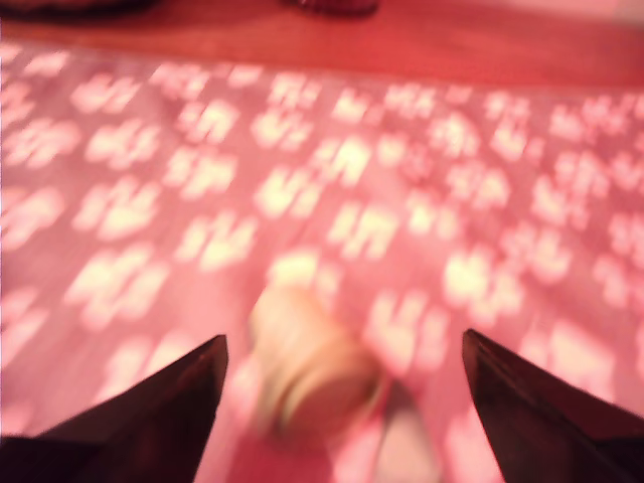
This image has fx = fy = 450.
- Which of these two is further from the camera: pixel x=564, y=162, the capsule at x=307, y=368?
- Pixel x=564, y=162.
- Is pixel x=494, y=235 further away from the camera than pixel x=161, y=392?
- Yes.
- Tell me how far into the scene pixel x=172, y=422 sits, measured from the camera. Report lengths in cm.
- About 9.5 centimeters.
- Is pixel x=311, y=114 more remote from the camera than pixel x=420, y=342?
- Yes.
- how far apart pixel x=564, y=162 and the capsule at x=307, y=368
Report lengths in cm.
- About 22.4 centimeters.
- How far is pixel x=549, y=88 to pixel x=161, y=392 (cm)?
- About 36.1 centimeters.
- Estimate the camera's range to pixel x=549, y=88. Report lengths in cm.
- About 34.9 centimeters.
